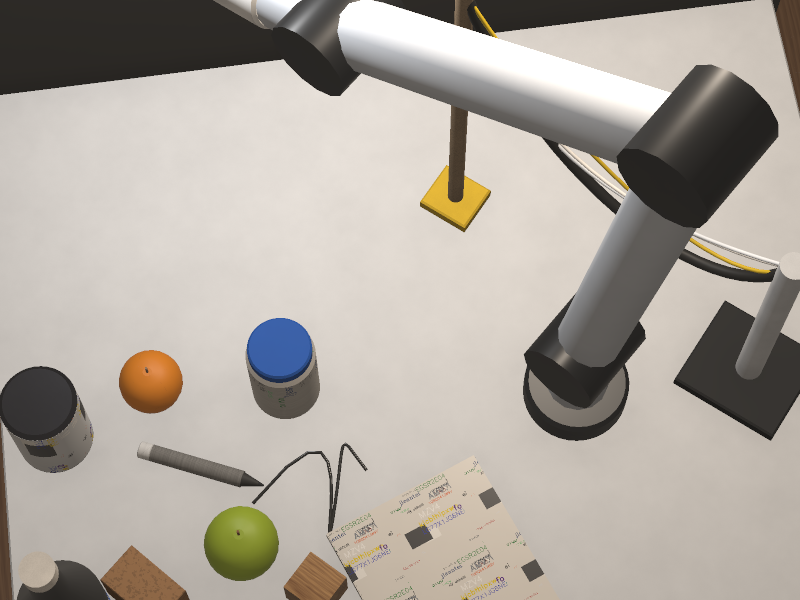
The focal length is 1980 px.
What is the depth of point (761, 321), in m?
1.83
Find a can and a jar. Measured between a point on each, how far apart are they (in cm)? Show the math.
Can: at (46, 419), depth ≈ 185.0 cm
Jar: at (282, 368), depth ≈ 186.0 cm
Offset across the image ≈ 22.5 cm
Depth offset = 186.0 - 185.0 = 1.0 cm
Total distance = √(offset across the image² + depth offset²) = √(22.5² + 1.0²) = 22.5 cm
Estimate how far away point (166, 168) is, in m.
2.07
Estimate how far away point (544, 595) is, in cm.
188.5
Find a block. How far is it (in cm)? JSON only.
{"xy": [315, 581], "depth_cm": 185.9}
